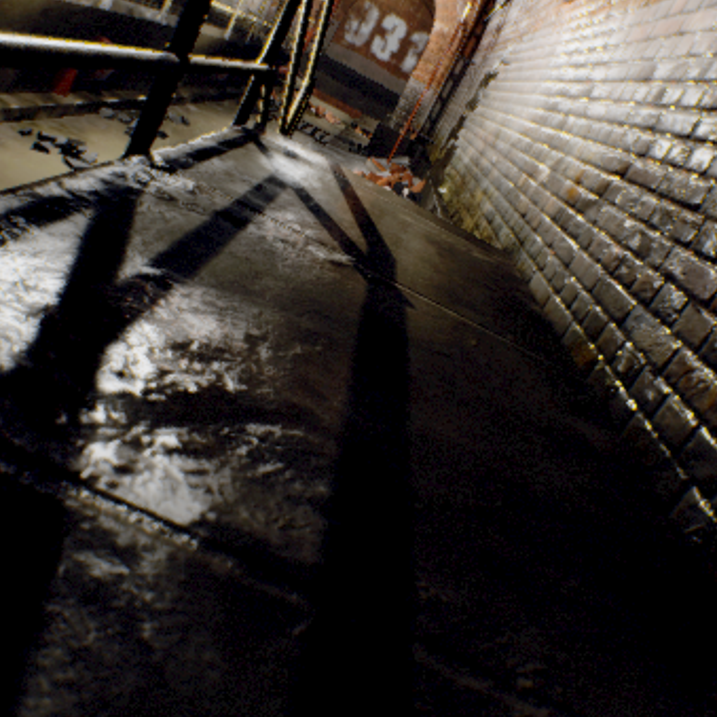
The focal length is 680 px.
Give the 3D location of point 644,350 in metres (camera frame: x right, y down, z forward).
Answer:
(0.72, -0.03, 1.72)

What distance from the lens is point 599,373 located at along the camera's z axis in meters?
1.89

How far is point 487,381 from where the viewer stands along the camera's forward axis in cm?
155

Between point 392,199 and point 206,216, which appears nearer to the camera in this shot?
point 206,216

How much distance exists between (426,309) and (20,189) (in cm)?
101

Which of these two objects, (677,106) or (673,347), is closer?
(673,347)

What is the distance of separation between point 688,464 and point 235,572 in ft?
3.40

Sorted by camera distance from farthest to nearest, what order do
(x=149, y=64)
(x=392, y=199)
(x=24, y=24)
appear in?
(x=24, y=24) > (x=392, y=199) > (x=149, y=64)

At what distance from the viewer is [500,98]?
5.80 m

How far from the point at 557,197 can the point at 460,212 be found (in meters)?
2.22

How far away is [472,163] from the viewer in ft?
18.4

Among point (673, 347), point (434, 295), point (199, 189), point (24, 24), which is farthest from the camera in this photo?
point (24, 24)

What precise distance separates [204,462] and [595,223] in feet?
6.50

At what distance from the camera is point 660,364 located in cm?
162

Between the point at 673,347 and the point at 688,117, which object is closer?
the point at 673,347

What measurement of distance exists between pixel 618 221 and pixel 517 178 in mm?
1737

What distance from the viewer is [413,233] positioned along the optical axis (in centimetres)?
262

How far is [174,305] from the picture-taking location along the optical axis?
112 centimetres

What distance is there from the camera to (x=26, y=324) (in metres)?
0.88

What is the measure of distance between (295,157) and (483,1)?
9108 millimetres

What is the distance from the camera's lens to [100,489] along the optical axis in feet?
2.31

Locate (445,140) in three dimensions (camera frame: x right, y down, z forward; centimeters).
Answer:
(114, -289, 859)

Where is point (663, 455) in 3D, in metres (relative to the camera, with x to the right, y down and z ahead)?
(0.65, 0.20, 1.47)
